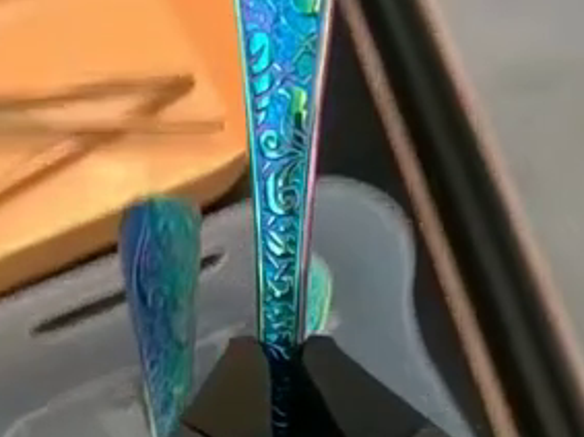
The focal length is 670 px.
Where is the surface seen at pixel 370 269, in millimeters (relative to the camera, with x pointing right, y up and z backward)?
(22, -15, -195)

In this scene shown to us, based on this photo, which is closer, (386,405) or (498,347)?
(386,405)

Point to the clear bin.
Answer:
(374, 293)

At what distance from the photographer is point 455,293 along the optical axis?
0.875 feet

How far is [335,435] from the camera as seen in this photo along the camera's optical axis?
0.074m

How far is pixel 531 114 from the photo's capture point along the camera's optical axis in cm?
141.3

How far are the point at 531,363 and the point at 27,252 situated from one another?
0.177m

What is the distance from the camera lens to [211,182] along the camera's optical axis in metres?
0.223

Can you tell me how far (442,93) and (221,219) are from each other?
5.60 inches

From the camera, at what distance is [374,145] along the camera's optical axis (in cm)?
28.1

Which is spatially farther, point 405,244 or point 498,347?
point 498,347

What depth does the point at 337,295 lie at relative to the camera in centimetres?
20.2

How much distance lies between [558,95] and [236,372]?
4.875 ft

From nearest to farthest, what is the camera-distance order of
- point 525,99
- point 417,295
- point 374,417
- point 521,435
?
1. point 374,417
2. point 521,435
3. point 417,295
4. point 525,99

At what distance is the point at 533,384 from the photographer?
24.3cm

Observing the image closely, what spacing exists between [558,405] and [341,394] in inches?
7.30

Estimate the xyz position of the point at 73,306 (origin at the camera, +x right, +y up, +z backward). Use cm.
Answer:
(-5.5, -2.2, -16.2)

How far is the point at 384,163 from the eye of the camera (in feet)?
0.913
